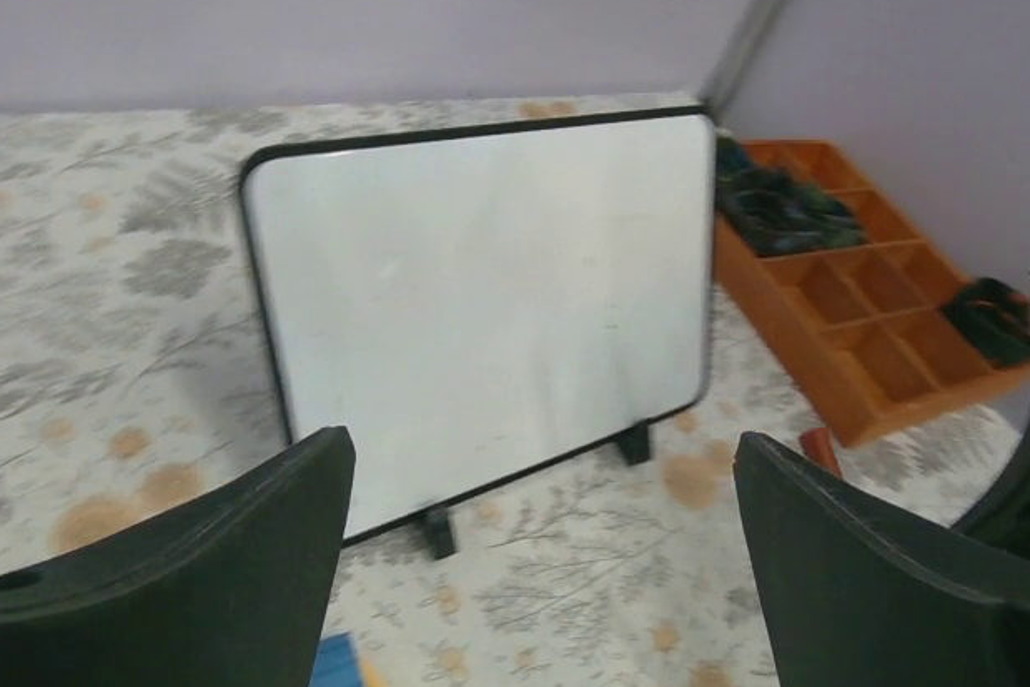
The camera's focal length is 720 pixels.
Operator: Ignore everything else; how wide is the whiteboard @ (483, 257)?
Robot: 20.3 cm, roughly.
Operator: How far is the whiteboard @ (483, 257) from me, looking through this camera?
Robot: About 38.8 cm from the camera.
